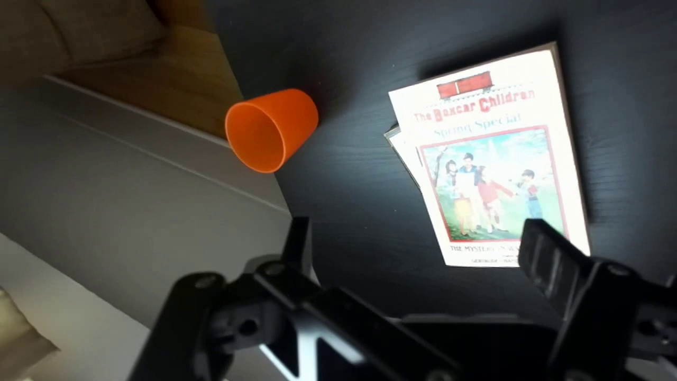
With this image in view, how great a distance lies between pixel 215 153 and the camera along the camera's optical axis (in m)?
1.169

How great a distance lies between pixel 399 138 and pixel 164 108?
1.124 m

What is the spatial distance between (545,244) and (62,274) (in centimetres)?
82.7

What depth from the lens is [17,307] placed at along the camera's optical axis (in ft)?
2.137

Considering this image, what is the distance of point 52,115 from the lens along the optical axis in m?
1.272

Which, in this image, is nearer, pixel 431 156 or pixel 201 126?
pixel 431 156

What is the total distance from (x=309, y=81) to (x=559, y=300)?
0.357 meters

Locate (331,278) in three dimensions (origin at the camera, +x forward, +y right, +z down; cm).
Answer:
(59.0, -1.5, 13.1)

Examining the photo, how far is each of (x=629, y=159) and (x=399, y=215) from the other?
8.98 inches

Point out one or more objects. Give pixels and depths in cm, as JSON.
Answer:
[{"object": "top book", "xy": [492, 180], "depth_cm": 35.9}, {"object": "orange cup", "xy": [298, 116], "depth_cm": 41.0}]

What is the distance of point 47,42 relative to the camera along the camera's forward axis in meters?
0.898

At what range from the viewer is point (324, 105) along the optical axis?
1.435 feet

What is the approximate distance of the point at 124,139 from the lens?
3.896ft

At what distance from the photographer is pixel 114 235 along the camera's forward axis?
2.852ft

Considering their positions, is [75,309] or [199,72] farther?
[199,72]

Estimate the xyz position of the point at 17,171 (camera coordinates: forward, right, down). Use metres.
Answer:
(1.028, -0.856, -0.056)

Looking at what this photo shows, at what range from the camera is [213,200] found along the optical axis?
0.995m

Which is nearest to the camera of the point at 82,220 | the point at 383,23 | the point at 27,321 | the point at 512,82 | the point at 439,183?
the point at 512,82
